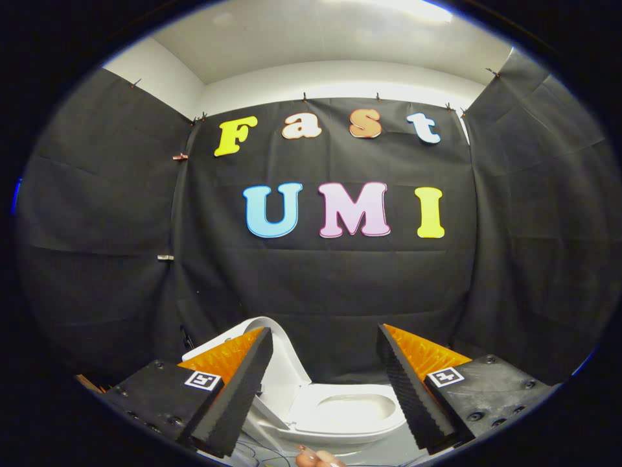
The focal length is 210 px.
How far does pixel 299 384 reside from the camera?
54.3cm

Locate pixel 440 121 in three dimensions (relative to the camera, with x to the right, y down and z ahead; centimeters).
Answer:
(90.0, -93.7, 110.0)

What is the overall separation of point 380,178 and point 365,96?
2.851 feet

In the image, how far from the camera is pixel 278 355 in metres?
0.560

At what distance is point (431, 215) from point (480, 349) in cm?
88.7

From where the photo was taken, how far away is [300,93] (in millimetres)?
1327

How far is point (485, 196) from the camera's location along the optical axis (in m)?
0.882

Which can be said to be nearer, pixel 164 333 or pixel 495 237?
pixel 495 237

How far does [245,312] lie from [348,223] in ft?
2.416

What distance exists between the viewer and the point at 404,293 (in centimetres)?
91.2

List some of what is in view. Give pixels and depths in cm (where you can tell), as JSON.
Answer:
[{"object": "toilet lid", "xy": [281, 363], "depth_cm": 55.0}, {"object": "toilet bowl", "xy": [352, 412]}]

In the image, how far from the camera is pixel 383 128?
113.2cm

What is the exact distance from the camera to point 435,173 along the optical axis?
3.334 feet

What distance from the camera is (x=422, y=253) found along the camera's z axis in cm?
93.3

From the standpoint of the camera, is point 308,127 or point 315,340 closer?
point 315,340

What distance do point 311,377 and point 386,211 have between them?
1109 millimetres

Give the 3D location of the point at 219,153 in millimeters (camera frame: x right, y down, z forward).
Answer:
(-613, -614, 1235)

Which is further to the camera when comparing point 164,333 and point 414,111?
point 414,111
